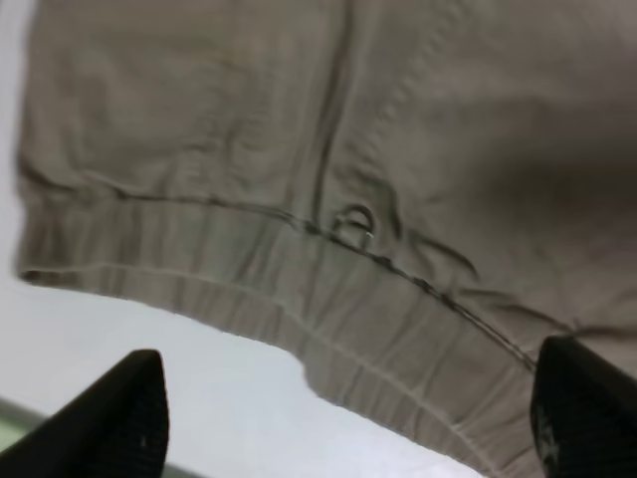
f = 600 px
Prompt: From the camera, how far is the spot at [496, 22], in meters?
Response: The depth is 0.260 m.

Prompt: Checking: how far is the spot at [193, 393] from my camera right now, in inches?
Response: Its depth is about 12.7 in.

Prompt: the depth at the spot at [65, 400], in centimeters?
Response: The depth is 35.4 cm.

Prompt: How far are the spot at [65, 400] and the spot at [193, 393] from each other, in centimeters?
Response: Approximately 8.7 cm.

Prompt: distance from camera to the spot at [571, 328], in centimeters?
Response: I'd say 24.3 cm.

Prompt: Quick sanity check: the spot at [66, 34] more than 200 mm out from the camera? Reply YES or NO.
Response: YES

